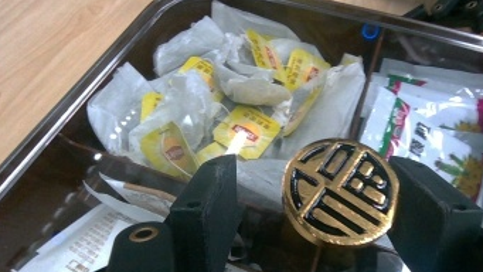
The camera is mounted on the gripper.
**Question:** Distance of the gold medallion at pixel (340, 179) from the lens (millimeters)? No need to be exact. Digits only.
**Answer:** 75

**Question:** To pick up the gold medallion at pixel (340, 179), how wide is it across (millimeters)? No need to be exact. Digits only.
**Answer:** 27

